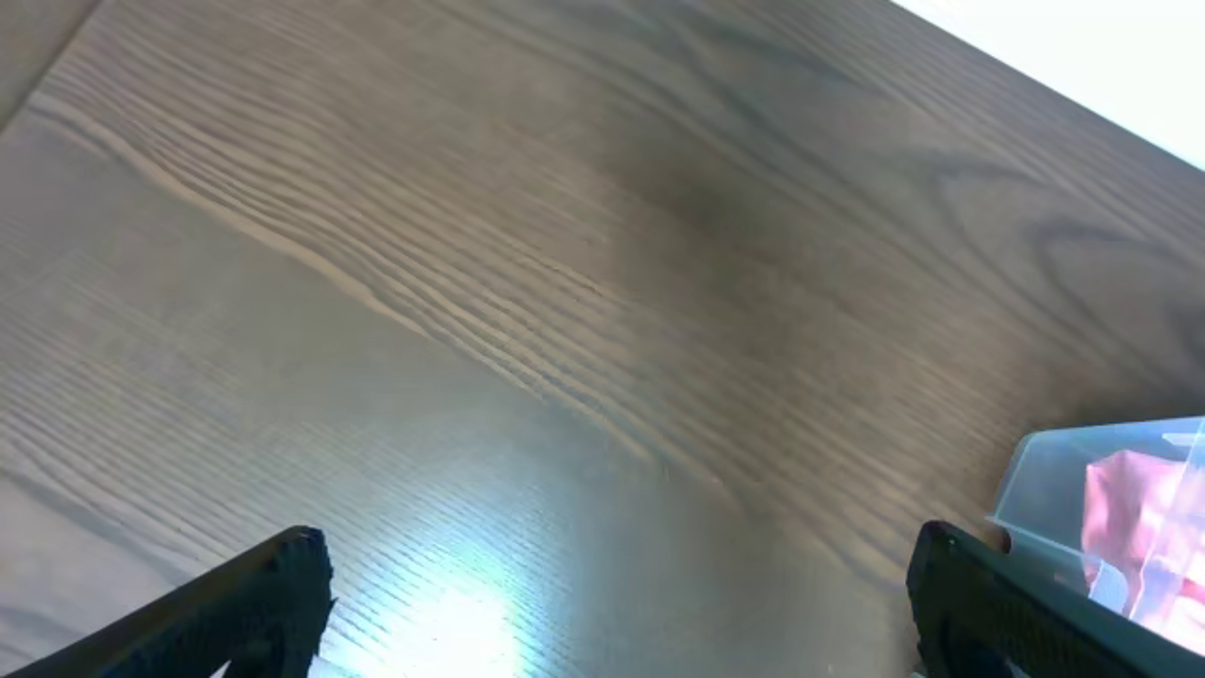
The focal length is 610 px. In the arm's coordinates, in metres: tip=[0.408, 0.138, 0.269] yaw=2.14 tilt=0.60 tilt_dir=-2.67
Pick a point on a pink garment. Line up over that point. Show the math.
Pink garment: at (1149, 545)
Where the gripper would land: (569, 460)
Error right in the picture: about 0.294 m
Error up in the picture: about -0.036 m
Picture right, in the arm's axes = (cos(yaw), sin(yaw)) = (cos(2.14), sin(2.14)) = (-0.539, 0.842)
Picture up, in the arm's axes = (-sin(yaw), cos(yaw)) = (-0.842, -0.539)
Move = error right * picture right + error up * picture up = 0.294 * (-0.539, 0.842) + (-0.036) * (-0.842, -0.539) = (-0.128, 0.267) m
Target = tip + move = (0.408, 0.138) + (-0.128, 0.267) = (0.280, 0.405) m
Distance to move = sqrt((-0.128)^2 + 0.267^2) = 0.296 m
Already lined up (within 0.02 m)? 0.296 >= 0.02, so no
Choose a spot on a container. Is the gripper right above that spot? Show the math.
Container: at (1040, 501)
Where the gripper would land: (569, 460)
Error right in the picture: about 0.284 m
Error up in the picture: about -0.022 m
Picture right, in the arm's axes = (cos(yaw), sin(yaw)) = (cos(2.14), sin(2.14)) = (-0.539, 0.842)
Picture up, in the arm's axes = (-sin(yaw), cos(yaw)) = (-0.842, -0.539)
Move = error right * picture right + error up * picture up = 0.284 * (-0.539, 0.842) + (-0.022) * (-0.842, -0.539) = (-0.135, 0.251) m
Target = tip + move = (0.408, 0.138) + (-0.135, 0.251) = (0.273, 0.389) m
Distance to move = sqrt((-0.135)^2 + 0.251^2) = 0.285 m
Lined up (within 0.02 m)? 0.285 >= 0.02, so no
